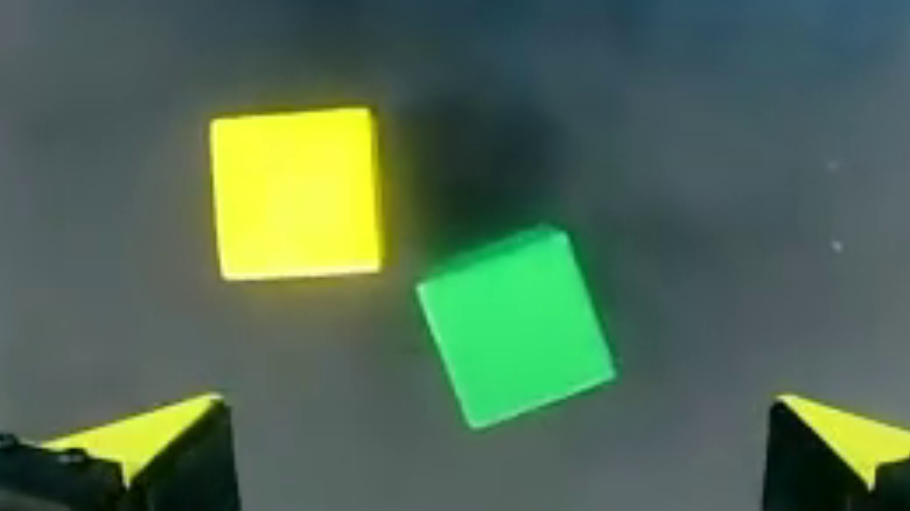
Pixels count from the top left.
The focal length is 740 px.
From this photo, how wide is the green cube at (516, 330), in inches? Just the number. 1
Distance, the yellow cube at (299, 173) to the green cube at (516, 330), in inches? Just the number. 2
